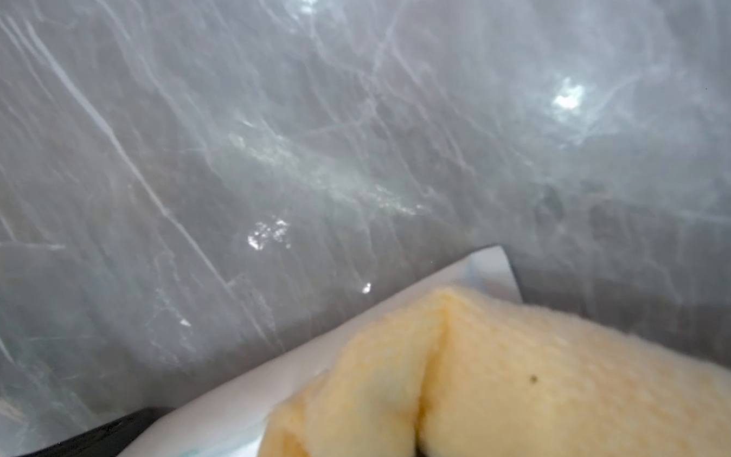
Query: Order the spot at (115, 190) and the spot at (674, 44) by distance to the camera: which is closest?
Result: the spot at (674, 44)
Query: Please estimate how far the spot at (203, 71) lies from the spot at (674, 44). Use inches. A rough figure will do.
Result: 4 inches
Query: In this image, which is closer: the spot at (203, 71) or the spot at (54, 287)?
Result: the spot at (203, 71)
